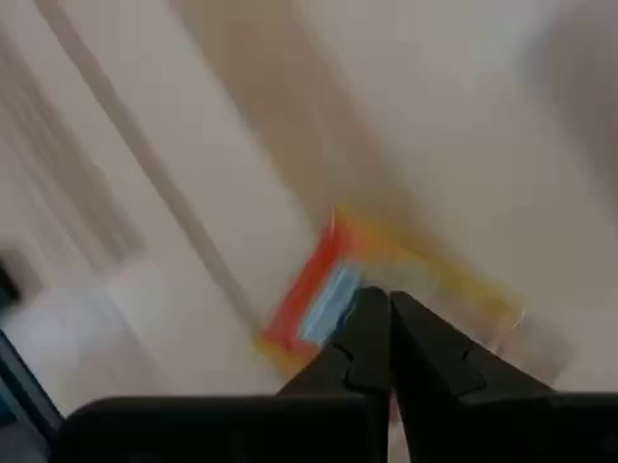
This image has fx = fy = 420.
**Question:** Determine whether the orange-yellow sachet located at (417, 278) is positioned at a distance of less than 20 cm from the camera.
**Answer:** Yes.

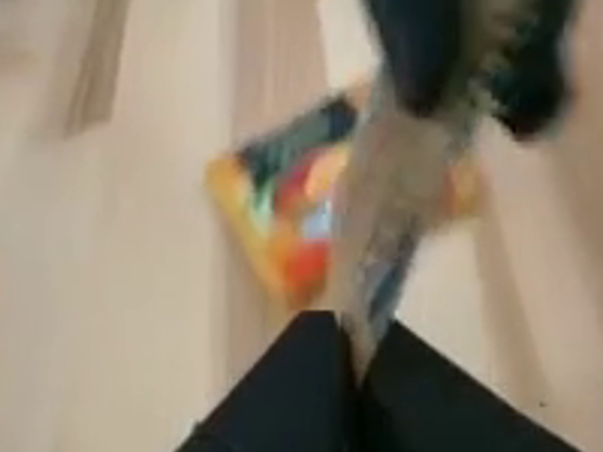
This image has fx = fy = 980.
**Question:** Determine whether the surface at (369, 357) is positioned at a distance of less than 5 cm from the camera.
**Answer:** No.

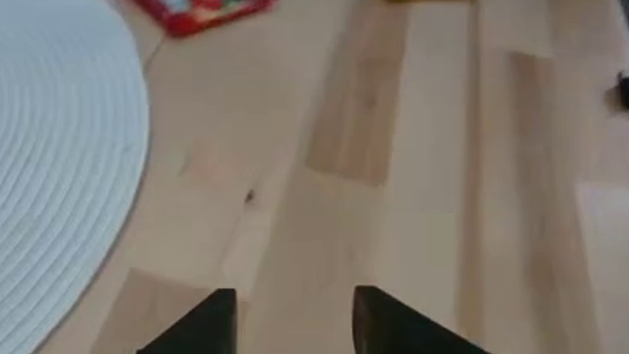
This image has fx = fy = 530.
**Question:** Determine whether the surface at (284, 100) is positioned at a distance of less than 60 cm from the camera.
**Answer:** Yes.

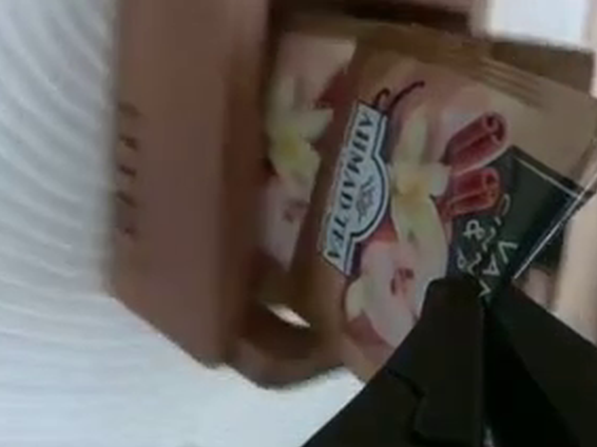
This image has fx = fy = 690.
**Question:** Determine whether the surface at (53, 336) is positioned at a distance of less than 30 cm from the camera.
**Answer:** Yes.

